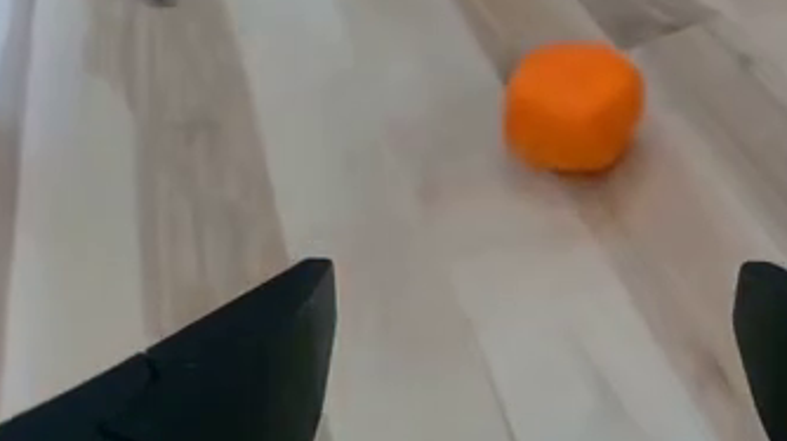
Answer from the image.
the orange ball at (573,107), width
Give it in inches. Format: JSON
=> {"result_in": 1.6}
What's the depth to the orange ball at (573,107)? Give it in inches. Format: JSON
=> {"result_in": 8.6}
